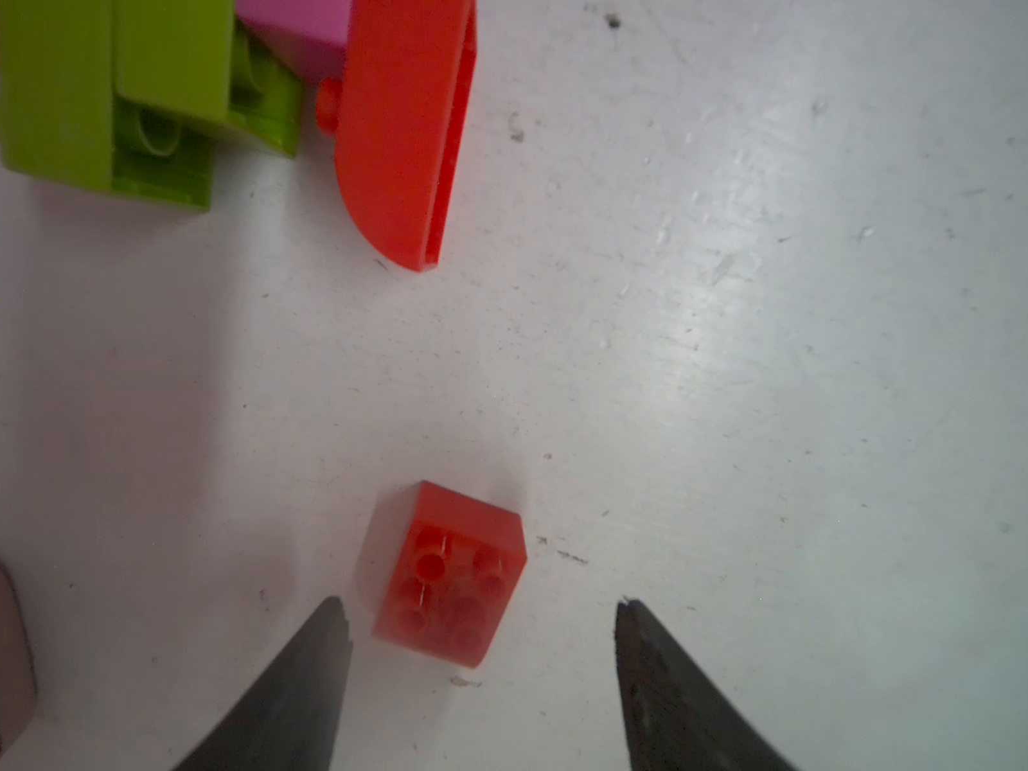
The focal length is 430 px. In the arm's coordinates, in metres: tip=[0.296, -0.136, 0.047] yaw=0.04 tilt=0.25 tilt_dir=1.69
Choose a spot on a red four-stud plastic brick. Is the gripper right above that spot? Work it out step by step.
Red four-stud plastic brick: at (460, 566)
Where the gripper would land: (477, 576)
Gap right in the picture ~ -0.004 m
Gap up in the picture ~ 0.001 m
Picture right, in the arm's axes = (cos(yaw), sin(yaw)) = (cos(0.04), sin(0.04)) = (0.999, 0.040)
Picture up, in the arm's axes = (-sin(yaw), cos(yaw)) = (-0.040, 0.999)
Move = gap right * picture right + gap up * picture up = -0.004 * (0.999, 0.040) + 0.001 * (-0.040, 0.999) = (-0.004, 0.001) m
New position = tip + move = (0.296, -0.136) + (-0.004, 0.001) = (0.292, -0.135) m
Distance to move = sqrt((-0.004)**2 + 0.001**2) = 0.004 m
Lined up (within 0.02 m)? 0.004 < 0.02, so yes
